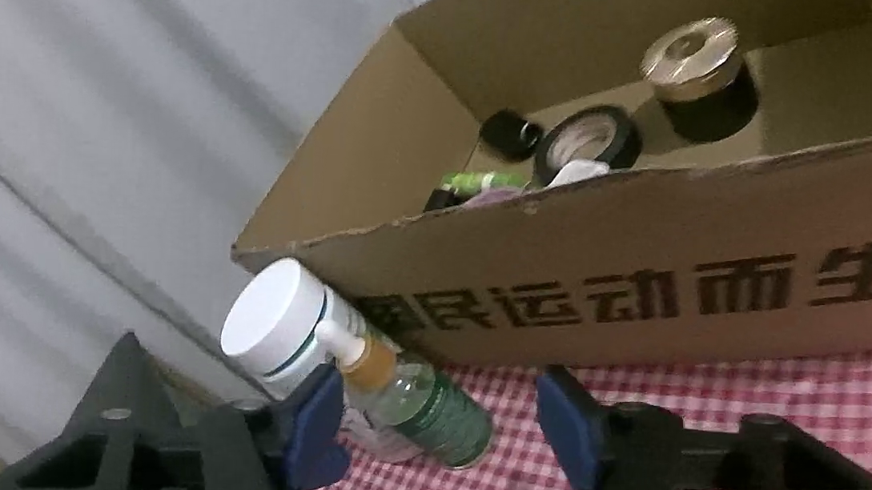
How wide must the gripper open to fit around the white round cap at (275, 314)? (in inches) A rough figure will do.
2
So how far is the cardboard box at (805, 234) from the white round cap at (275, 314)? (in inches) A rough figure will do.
8
